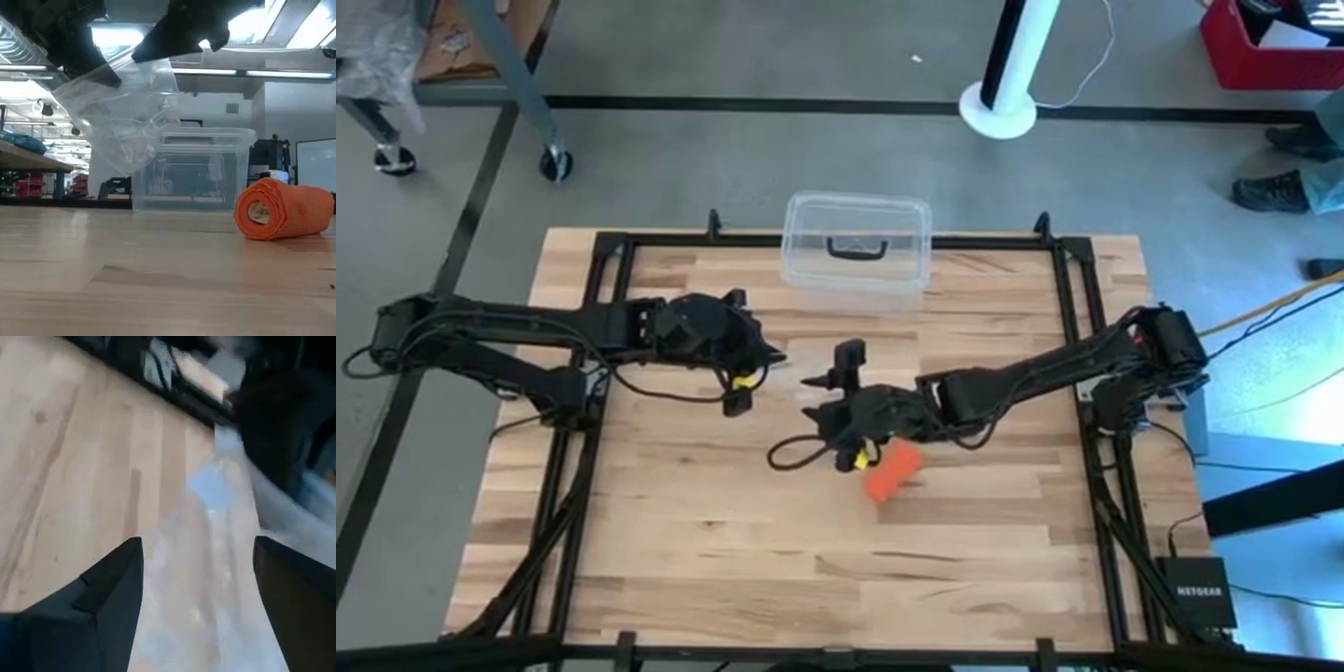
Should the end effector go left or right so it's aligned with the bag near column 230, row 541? Right.
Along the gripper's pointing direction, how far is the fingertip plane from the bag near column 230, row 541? About 11.7 in.
